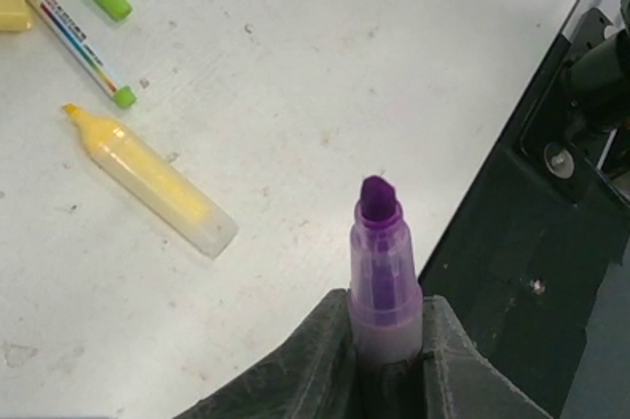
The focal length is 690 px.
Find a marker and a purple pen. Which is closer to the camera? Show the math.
Marker: at (155, 180), depth ≈ 34.9 cm
Purple pen: at (381, 260), depth ≈ 9.2 cm
Depths: 9.2 < 34.9
Answer: purple pen
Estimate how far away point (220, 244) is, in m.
0.366
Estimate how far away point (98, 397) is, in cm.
31.6
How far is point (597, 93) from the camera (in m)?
0.532
